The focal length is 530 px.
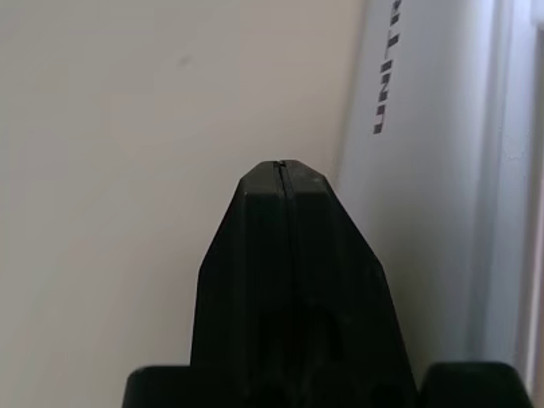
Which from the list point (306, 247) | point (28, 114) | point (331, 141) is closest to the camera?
point (306, 247)

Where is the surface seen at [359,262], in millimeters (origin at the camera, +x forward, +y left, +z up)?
(81, -13, -8)

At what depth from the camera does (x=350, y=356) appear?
0.218 ft

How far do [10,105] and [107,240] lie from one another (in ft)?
0.300

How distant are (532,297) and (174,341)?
0.378 ft

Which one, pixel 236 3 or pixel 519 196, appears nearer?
pixel 519 196

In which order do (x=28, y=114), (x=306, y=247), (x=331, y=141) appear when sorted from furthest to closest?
(x=28, y=114) → (x=331, y=141) → (x=306, y=247)

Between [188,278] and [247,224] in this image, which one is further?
[188,278]

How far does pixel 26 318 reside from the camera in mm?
209

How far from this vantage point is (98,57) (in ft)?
0.760

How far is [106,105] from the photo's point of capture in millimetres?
223

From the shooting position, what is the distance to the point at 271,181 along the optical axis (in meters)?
0.098

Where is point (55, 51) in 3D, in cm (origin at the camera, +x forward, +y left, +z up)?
(24.0, 10.2, 7.2)

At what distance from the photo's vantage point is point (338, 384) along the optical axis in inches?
2.49

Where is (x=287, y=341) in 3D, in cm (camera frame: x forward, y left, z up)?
(6.9, -0.2, -1.7)

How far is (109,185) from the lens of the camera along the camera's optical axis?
213 millimetres

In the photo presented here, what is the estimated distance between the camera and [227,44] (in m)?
0.215

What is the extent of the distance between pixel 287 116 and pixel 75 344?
11.7 cm

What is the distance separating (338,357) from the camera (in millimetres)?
67

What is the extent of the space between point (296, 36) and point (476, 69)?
11.7 cm

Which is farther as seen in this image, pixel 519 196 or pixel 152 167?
pixel 152 167
